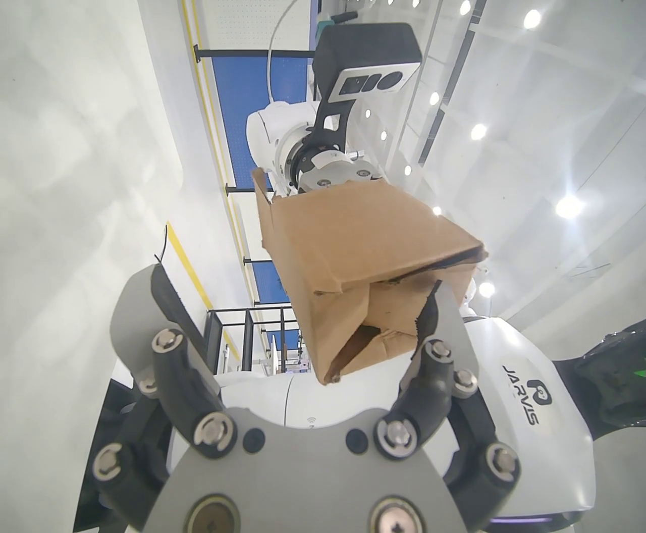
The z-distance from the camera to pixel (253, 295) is 463.4 cm.
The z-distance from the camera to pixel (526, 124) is 336.4 cm.
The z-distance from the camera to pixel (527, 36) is 302.4 cm.
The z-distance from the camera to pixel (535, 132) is 327.8 cm.
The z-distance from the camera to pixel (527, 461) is 24.4 cm.
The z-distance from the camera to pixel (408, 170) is 561.4 cm.
